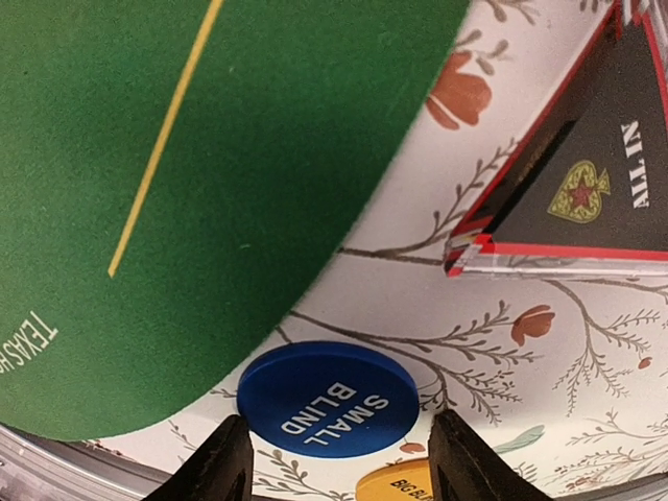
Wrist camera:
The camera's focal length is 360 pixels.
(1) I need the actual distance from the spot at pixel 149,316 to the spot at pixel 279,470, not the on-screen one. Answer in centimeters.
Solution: 7.7 cm
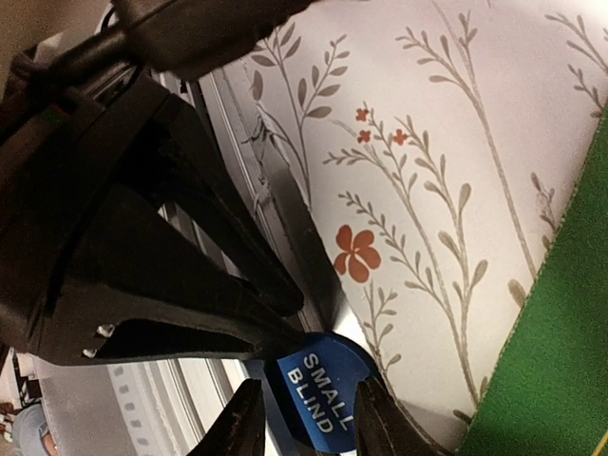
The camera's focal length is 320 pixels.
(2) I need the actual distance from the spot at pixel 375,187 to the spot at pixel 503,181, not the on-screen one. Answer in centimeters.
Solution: 3.4 cm
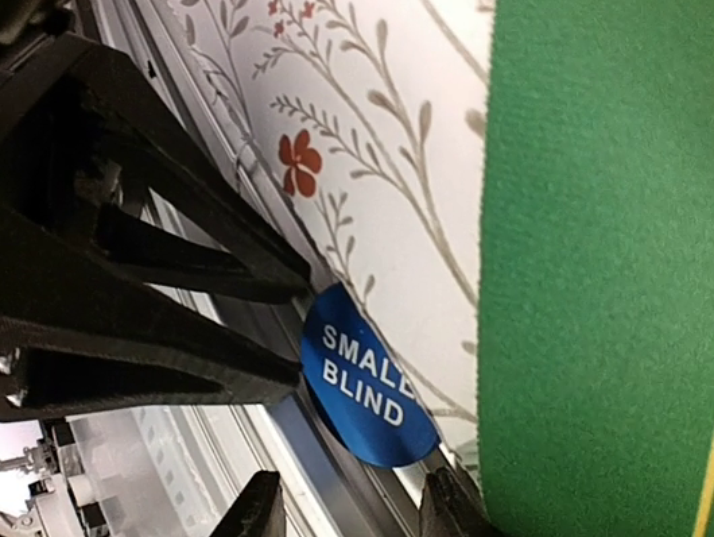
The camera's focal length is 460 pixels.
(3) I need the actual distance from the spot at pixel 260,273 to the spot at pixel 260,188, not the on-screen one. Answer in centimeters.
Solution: 3.4 cm
